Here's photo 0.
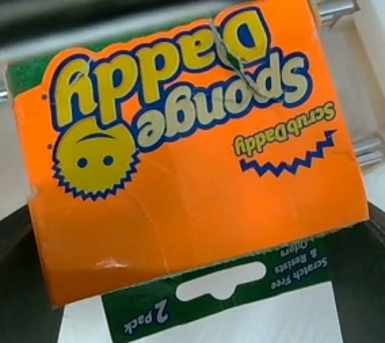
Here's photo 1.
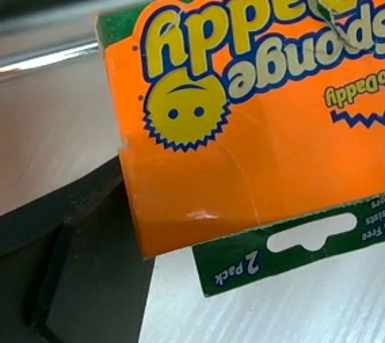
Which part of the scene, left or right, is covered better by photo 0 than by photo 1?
right
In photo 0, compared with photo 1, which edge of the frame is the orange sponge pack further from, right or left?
right
